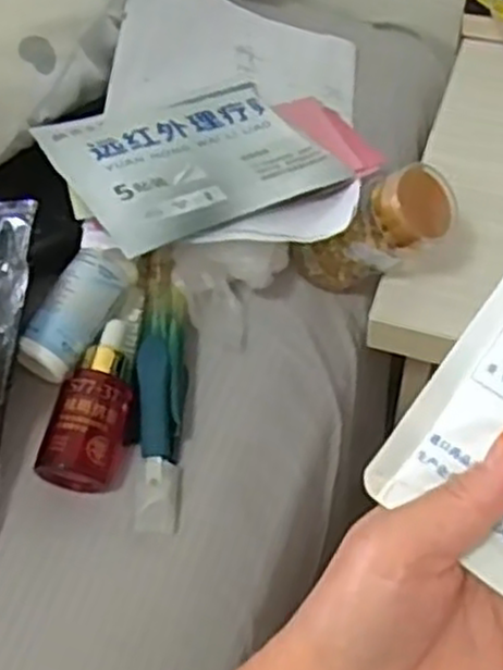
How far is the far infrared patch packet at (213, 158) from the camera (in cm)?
46.4
